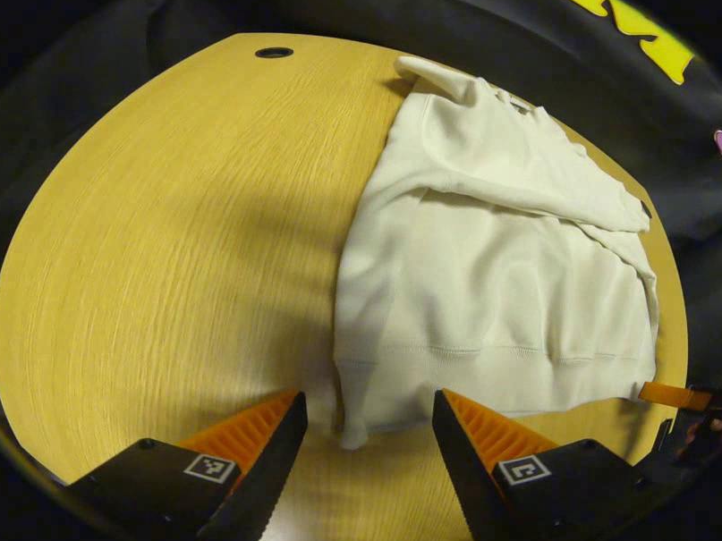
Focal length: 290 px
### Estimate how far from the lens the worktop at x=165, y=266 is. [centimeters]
approx. 15.3 cm

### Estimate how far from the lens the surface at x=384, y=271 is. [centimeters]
approx. 17.3 cm

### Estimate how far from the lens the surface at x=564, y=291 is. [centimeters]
approx. 20.5 cm

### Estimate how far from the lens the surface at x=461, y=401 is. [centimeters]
approx. 12.3 cm

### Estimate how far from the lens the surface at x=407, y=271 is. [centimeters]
approx. 17.8 cm

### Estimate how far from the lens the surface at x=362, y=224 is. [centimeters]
approx. 17.8 cm

